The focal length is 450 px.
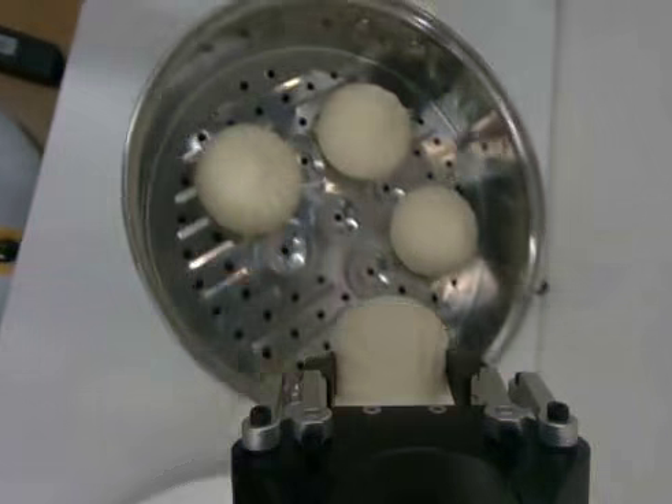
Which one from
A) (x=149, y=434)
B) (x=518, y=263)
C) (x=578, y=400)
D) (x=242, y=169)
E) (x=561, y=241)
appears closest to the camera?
(x=242, y=169)

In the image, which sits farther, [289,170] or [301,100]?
[301,100]

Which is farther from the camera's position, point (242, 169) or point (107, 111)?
point (107, 111)

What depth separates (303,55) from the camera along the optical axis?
14.58 inches

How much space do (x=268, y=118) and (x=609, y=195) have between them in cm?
42.5

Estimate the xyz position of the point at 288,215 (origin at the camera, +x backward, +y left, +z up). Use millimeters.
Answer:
(-328, 34, 26)

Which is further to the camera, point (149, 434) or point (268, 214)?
point (149, 434)

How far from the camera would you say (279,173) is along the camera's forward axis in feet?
1.035

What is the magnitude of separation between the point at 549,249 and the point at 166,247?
1.652 feet

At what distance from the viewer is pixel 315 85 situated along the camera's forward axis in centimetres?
37.5

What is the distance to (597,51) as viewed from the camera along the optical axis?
0.587 m

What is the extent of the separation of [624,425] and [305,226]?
0.406m

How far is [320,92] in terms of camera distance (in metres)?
0.376

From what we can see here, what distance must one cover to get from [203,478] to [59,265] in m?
0.242

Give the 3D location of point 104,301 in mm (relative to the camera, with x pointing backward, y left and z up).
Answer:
(-449, 221, -48)

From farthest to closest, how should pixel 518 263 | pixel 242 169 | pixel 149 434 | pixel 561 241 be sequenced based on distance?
pixel 561 241
pixel 149 434
pixel 518 263
pixel 242 169

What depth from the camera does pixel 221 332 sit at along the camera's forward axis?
0.329 m

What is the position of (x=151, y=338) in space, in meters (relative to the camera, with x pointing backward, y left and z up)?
(-0.455, 0.180, -0.085)

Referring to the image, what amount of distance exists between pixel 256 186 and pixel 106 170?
0.238 metres

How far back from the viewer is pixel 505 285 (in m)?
0.344

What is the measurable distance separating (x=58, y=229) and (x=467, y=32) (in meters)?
0.550

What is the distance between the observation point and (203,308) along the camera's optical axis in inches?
12.86

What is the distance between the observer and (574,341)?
1.774 ft
